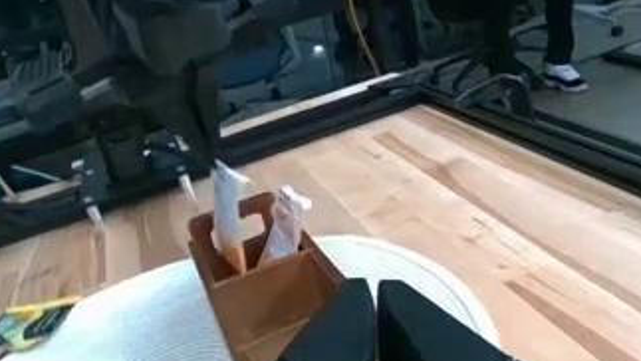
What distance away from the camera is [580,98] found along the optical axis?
3.29m

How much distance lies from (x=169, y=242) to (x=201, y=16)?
0.32 metres

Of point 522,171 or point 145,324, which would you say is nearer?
point 145,324

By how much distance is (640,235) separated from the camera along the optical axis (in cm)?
44.1

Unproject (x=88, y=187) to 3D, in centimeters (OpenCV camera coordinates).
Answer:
(-27.2, 0.9, 75.1)

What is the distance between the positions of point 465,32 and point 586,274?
3.27 metres

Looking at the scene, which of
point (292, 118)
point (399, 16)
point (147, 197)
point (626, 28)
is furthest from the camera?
point (626, 28)

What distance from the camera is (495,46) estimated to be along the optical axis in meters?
3.17

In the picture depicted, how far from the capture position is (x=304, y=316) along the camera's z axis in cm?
42.6

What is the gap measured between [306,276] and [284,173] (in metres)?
0.30

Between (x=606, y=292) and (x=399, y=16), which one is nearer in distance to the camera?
(x=606, y=292)

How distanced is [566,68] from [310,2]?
2.68 metres

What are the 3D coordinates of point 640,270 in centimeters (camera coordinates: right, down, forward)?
(20.3, 5.8, 40.4)

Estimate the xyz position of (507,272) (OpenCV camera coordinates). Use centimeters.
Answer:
(12.8, 6.4, 43.9)

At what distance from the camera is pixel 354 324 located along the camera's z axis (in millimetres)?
84

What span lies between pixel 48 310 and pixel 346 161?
0.33 metres

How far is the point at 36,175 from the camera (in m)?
1.01

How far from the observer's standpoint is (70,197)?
76.6cm

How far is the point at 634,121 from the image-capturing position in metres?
2.87

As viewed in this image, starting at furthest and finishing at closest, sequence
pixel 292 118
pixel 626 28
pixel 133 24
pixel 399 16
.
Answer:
1. pixel 626 28
2. pixel 399 16
3. pixel 292 118
4. pixel 133 24

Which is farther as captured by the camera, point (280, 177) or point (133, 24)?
point (280, 177)

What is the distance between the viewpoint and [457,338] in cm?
7.9

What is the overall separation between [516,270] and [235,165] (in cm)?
42.7
